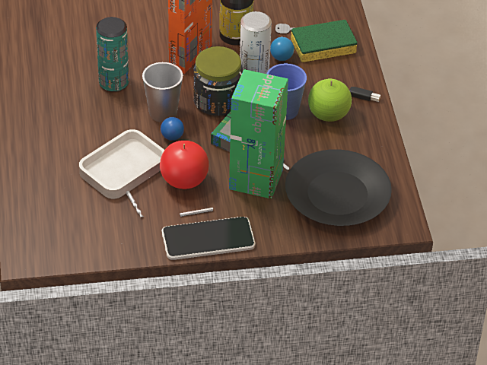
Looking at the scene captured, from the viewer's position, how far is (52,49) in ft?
9.93

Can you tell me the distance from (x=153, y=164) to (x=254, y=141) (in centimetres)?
20.2

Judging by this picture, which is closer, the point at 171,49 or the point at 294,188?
the point at 294,188

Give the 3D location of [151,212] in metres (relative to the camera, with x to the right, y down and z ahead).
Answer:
(-0.150, 0.049, 2.750)

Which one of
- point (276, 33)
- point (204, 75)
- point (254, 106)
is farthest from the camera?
point (276, 33)

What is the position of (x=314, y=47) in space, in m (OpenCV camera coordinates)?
(0.128, -0.242, 3.006)

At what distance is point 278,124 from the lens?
105.38 inches

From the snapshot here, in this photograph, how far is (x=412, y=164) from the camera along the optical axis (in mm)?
4103

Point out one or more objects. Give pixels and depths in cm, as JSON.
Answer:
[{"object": "jar", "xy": [216, 80], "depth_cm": 285.1}, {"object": "plug", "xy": [364, 94], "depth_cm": 294.3}]

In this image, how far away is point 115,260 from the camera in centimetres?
267.5

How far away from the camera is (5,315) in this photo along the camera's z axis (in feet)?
7.59

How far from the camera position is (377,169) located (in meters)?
2.81

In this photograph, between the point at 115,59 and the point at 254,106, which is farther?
the point at 115,59

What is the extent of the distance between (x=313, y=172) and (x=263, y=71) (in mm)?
237

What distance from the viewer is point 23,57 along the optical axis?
3.01 metres

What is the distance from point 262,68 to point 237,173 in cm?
26.3

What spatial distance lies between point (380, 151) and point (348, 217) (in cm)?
17.5

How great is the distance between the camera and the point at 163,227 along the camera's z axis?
271.6 centimetres
